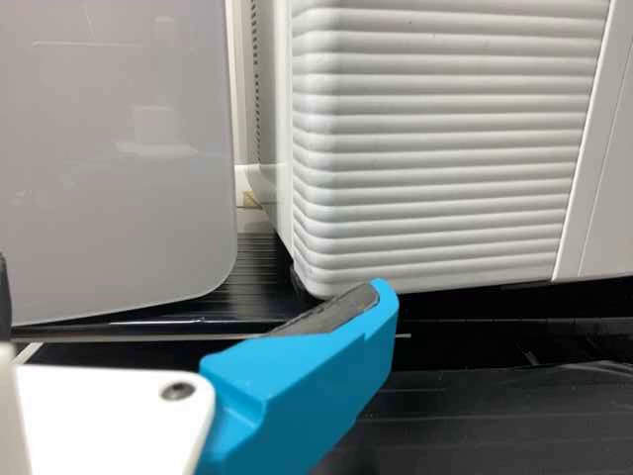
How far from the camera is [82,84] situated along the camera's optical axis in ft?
0.610

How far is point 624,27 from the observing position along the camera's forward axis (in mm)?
185

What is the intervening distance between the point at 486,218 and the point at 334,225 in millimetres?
73

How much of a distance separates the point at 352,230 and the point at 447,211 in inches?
1.81

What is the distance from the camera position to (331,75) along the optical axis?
0.181 metres

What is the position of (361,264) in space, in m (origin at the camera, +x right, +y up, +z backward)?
(0.022, -0.014, -0.216)

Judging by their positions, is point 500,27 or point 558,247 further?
point 558,247

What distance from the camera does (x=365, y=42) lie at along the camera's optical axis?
0.584 feet

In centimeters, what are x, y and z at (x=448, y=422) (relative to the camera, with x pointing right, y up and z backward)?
(6.4, -8.9, -21.5)

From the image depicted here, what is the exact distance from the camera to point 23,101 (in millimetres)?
181

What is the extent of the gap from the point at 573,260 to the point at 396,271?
3.73 inches

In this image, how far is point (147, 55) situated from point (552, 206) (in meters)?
0.198

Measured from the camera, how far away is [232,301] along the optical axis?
25.7 cm

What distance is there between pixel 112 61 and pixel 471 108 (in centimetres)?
15.2

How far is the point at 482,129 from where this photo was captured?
0.197 metres

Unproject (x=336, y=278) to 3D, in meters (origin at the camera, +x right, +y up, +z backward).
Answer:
(0.010, -0.020, -0.218)

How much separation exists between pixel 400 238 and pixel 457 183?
0.036 metres

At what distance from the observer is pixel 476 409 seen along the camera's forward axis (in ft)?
0.727

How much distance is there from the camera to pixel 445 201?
209mm
